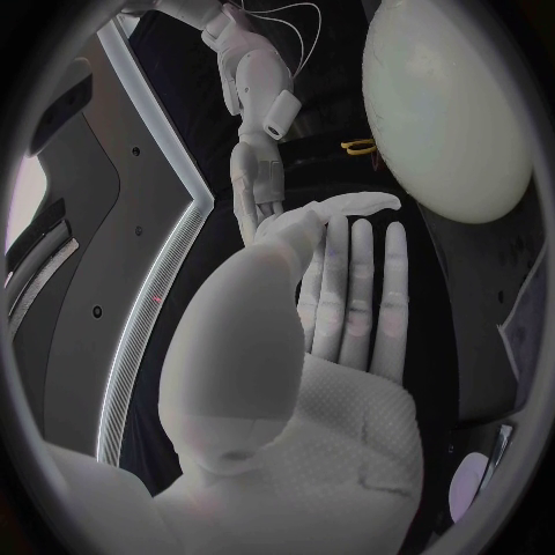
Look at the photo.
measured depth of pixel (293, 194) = 40.9 in
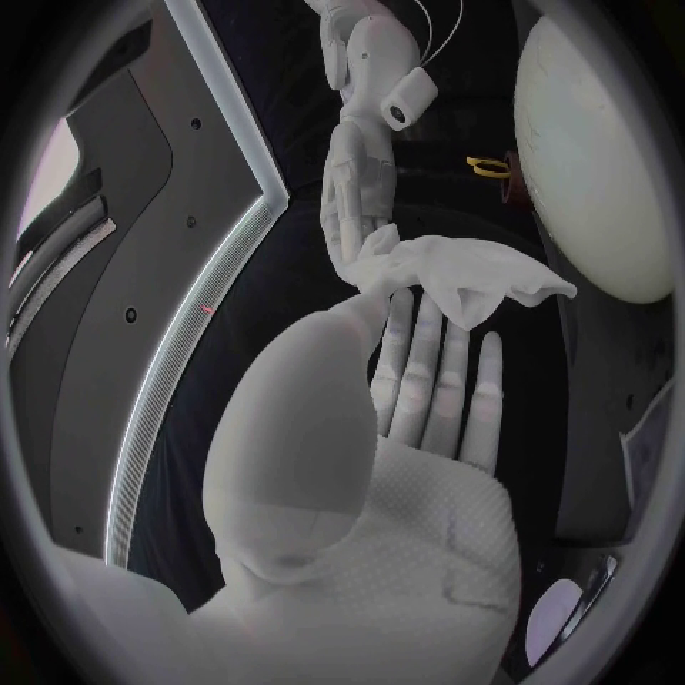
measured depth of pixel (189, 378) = 41.2 in
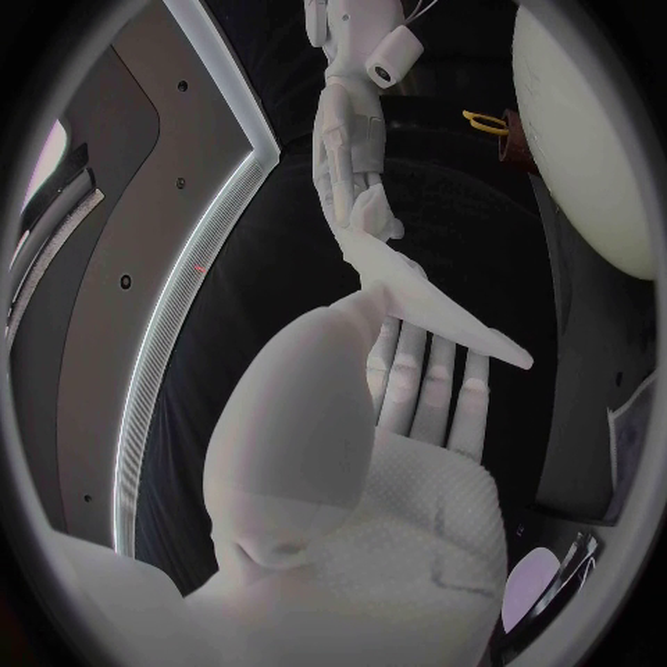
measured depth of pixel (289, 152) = 49.2 in
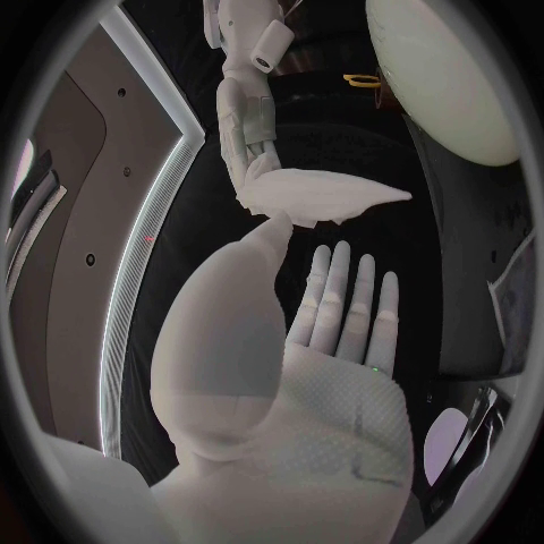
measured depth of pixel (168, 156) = 39.6 in
